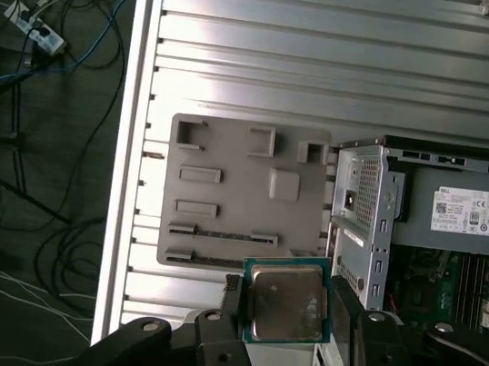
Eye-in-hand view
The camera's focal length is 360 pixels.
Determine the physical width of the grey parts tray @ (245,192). about 0.217 m
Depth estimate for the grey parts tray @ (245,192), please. about 0.492 m
